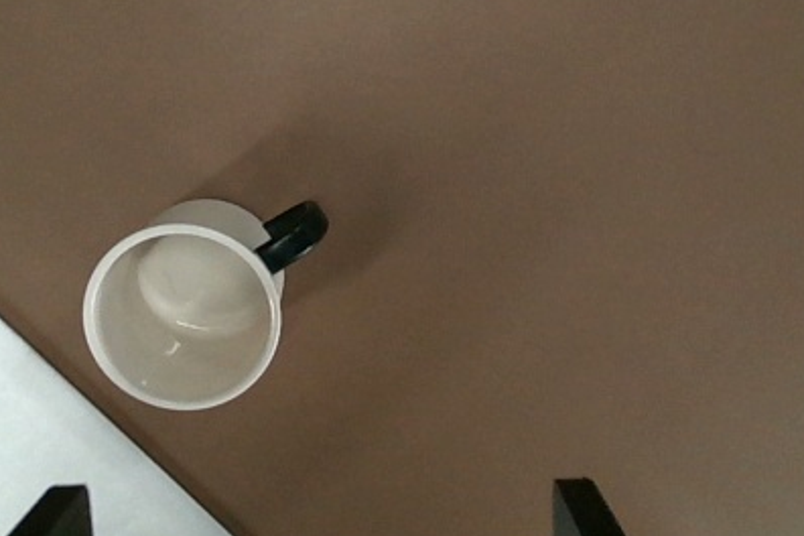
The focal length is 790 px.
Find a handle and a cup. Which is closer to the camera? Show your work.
Handle: at (297, 230), depth ≈ 40.8 cm
Cup: at (183, 297), depth ≈ 46.8 cm
Comparison: 40.8 < 46.8
Answer: handle
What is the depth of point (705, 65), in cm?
45.2
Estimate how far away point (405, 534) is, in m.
0.511
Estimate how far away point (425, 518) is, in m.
0.509
